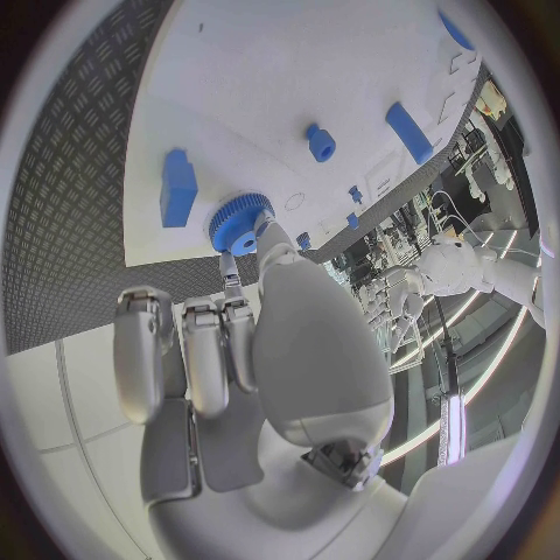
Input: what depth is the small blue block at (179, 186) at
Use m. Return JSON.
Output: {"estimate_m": 0.054}
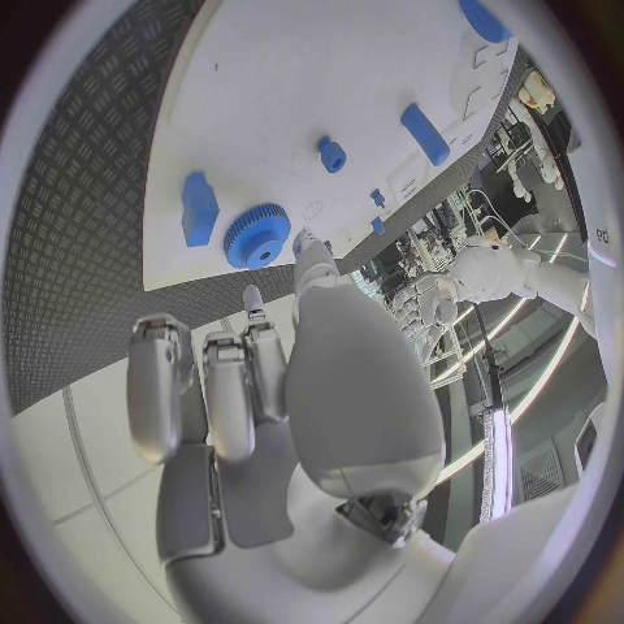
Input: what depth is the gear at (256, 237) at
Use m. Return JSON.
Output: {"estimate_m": 0.128}
